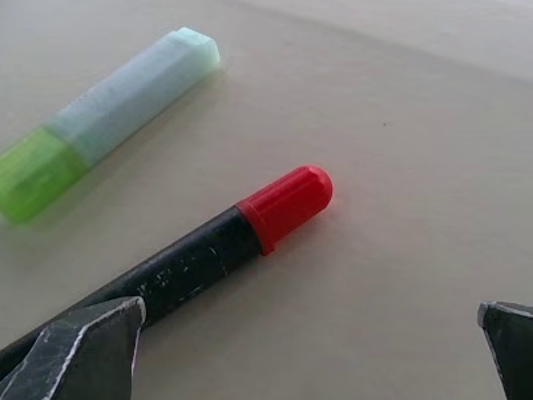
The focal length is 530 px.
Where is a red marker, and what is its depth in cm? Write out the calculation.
Pixel: (201, 258)
Edges: (138, 265), (168, 313)
Size in pixels = √((168 - 138)² + (313 - 265)²) = 57 px
Actual size ≈ 1.8 cm
Distance = focal length · actual size / size in pixels = 530 · 1.8 / 57 = 16.7 cm
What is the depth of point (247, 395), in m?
0.145
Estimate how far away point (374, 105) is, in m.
0.201
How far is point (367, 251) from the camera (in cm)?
16.5
